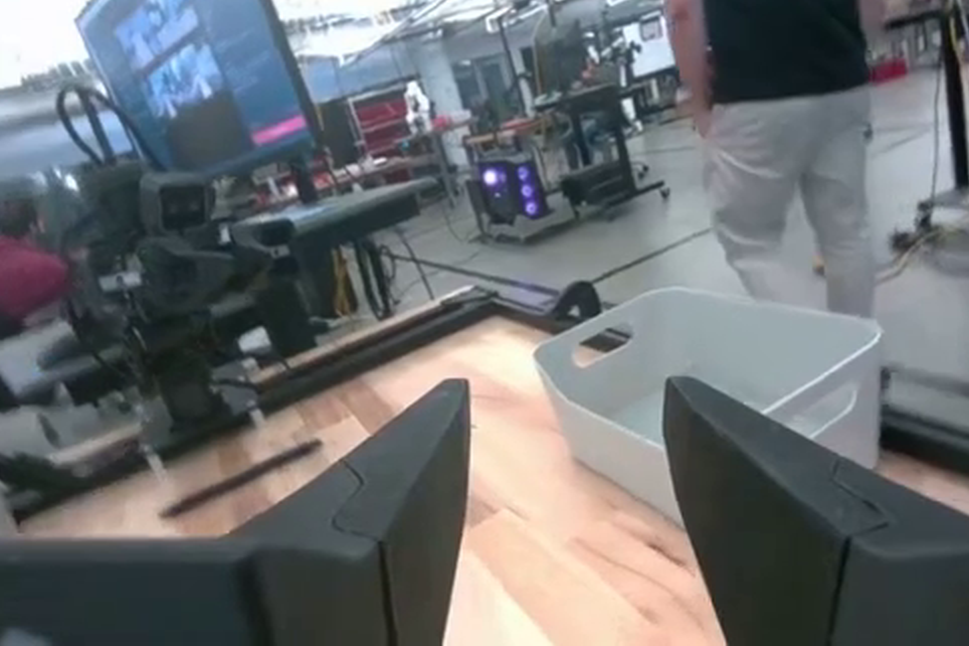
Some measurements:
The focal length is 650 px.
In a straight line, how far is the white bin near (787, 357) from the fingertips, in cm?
36.1cm
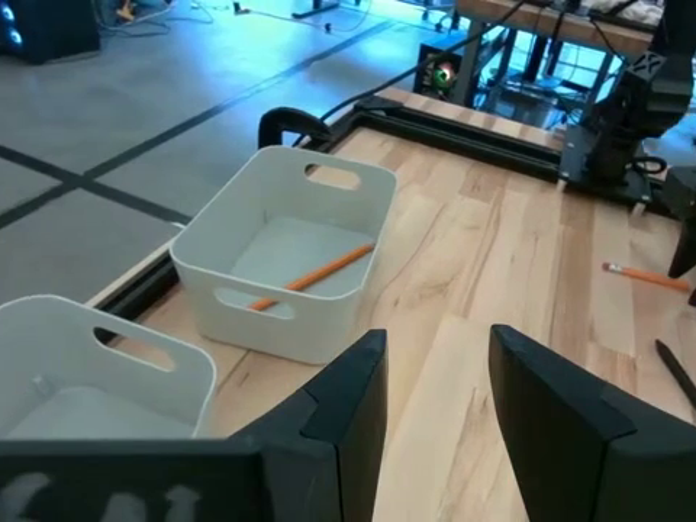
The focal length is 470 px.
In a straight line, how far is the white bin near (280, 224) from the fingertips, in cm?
41.2cm
